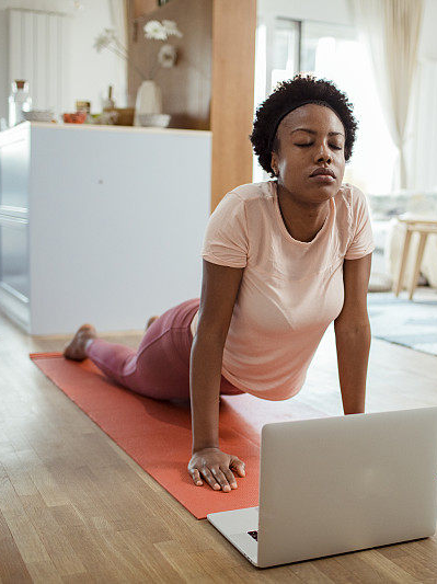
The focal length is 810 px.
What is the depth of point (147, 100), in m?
4.293
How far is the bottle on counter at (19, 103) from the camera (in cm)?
427.0
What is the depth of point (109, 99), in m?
4.074
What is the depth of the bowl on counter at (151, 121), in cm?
381.2
